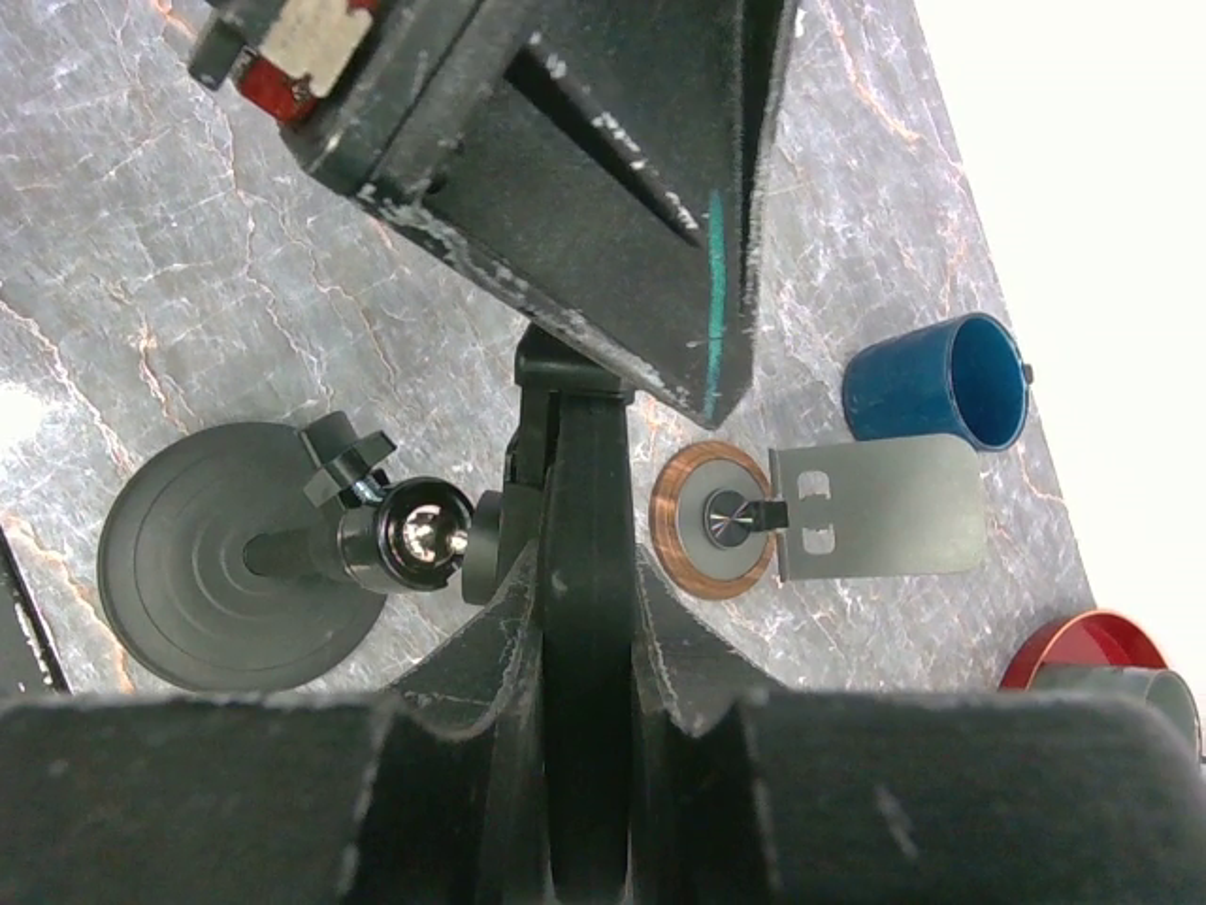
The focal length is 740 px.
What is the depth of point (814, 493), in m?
0.38
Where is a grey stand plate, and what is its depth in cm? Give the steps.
Position in the image: (886, 508)
Opposite edges: (790, 517), (985, 500)
Size in the image = sqrt((985 - 790)**2 + (517 - 500)**2) = 196 px
True size ~ 9.1 cm
Distance = focal length * true size / size in the image = 740 * 9.1 / 196 = 34.4 cm
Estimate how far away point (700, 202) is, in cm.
10.6
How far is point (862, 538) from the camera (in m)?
0.37
